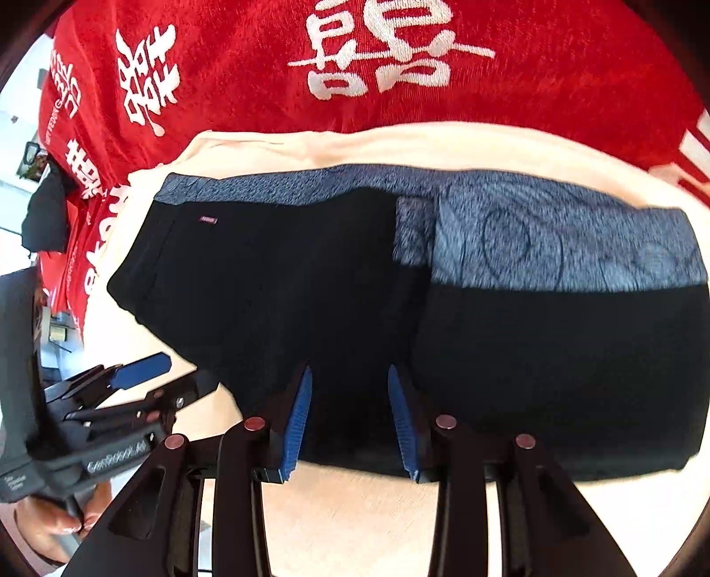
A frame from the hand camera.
Please identify which of point column 403, row 308 and point column 193, row 266 is nearest the camera.
[A] point column 193, row 266
[B] point column 403, row 308
[B]
How much distance separates the camera from point column 255, row 319?
[A] 204 mm
[B] 107 mm
[A]
need distance point column 403, row 308 to point column 193, row 266
[A] 114 mm
[B] 218 mm
[B]
I want to know how far point column 419, row 234 is from the camera.
[A] 79 mm
[B] 602 mm
[C] 156 mm
[D] 306 mm
[C]
Distance of point column 255, row 319 relative to point column 293, row 124?
[A] 221 mm
[B] 102 mm
[A]
Check which of point column 436, row 430 and point column 498, row 144 is farther from the camera.
[A] point column 436, row 430
[B] point column 498, row 144
[B]
What's the distance to point column 293, row 124 from the camera position?
[A] 257 mm
[B] 41 mm
[C] 140 mm
[D] 76 mm
[A]
Now find how far point column 436, row 430 is from point column 419, row 234.
[A] 115 mm
[B] 53 mm
[A]
